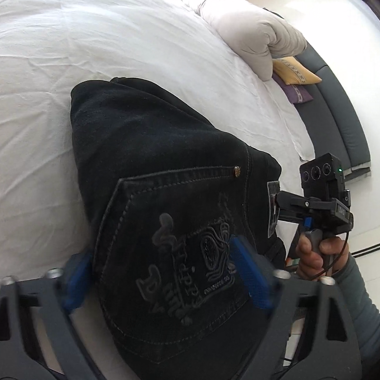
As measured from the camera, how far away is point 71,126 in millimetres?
104

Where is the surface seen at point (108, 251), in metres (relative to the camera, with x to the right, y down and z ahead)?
(-0.043, 0.033, 0.086)

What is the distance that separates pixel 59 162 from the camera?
0.10 metres

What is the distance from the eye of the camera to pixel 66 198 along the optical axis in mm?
95

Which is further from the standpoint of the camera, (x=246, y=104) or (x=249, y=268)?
(x=246, y=104)

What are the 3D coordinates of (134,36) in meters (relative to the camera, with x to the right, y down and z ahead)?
(-0.076, -0.237, 0.195)

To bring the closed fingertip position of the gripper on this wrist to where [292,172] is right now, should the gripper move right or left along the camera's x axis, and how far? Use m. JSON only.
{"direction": "right", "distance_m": 0.397}

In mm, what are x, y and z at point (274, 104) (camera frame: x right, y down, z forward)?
(513, -503, 910)

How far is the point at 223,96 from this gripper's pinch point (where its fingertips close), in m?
0.32

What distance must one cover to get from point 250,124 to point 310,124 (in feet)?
4.69

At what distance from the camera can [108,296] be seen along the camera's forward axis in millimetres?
84

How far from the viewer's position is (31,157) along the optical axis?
0.08 metres

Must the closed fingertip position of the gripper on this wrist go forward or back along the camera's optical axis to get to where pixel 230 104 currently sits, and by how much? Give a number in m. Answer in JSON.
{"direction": "forward", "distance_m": 0.212}

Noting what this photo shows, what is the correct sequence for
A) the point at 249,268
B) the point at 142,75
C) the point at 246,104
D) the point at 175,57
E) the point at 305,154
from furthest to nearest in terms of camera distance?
1. the point at 305,154
2. the point at 246,104
3. the point at 175,57
4. the point at 142,75
5. the point at 249,268

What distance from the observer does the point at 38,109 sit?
0.09 m

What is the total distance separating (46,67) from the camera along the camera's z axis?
9.4 cm

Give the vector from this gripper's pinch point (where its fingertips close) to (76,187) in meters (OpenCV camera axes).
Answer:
(-0.058, -0.037, -0.029)

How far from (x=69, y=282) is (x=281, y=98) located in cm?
136.0

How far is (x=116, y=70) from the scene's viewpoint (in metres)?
0.15

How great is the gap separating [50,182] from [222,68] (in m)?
0.52

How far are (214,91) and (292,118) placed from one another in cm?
103.5

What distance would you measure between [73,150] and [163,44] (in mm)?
276

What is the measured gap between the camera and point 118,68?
15.4cm

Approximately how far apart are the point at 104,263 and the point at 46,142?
0.292 feet

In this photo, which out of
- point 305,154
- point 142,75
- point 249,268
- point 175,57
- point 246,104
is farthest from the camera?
point 305,154

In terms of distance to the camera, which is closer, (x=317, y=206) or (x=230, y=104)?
(x=317, y=206)

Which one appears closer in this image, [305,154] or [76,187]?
[76,187]
